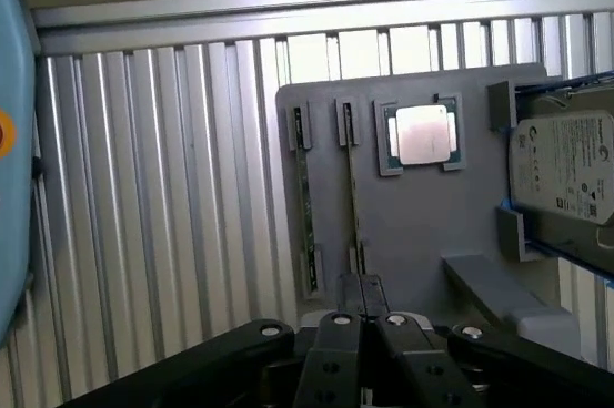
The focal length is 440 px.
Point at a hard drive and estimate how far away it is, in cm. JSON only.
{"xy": [587, 155], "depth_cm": 23.4}
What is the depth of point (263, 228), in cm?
34.7
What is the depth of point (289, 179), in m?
0.341
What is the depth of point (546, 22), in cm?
33.7
